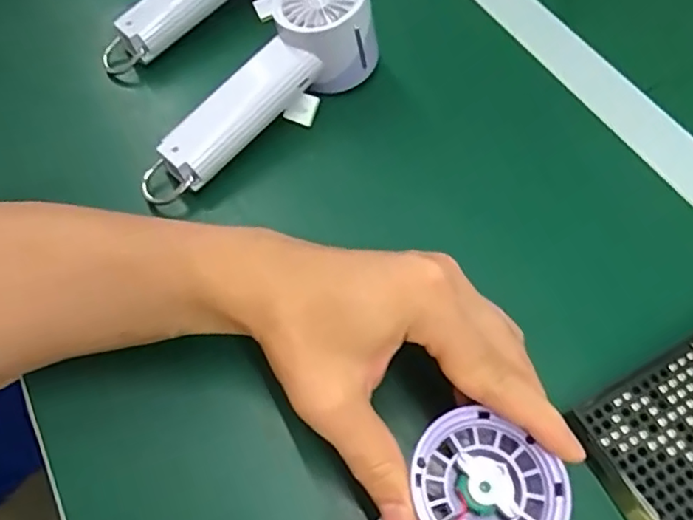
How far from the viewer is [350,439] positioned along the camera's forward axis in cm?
23.6

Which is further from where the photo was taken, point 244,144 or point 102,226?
point 244,144

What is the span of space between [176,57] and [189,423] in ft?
0.90

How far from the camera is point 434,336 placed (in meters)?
0.23

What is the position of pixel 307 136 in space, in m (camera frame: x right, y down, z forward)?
(-0.028, -0.087, 0.404)

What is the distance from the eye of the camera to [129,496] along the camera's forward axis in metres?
0.31

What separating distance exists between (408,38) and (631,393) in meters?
0.38

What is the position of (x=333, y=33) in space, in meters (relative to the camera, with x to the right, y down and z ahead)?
(-0.008, -0.143, 0.362)

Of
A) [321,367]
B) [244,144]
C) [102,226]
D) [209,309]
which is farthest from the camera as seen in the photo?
[244,144]

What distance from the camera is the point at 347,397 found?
0.756 ft

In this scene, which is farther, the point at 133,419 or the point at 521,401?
the point at 133,419

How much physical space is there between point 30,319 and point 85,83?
9.43 inches

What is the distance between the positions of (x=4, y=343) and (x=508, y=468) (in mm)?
249

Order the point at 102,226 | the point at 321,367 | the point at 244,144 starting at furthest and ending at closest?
the point at 244,144 > the point at 102,226 > the point at 321,367

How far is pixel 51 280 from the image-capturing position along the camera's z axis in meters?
0.28

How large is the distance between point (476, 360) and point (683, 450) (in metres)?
0.13

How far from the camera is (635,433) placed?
0.962ft

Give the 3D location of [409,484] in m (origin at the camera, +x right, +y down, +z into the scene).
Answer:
(0.025, 0.091, 0.242)

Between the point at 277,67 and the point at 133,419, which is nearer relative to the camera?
the point at 133,419

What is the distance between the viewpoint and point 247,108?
36.3 cm

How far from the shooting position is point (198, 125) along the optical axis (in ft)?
1.20

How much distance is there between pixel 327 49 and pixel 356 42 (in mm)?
19

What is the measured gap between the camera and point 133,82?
0.43 m
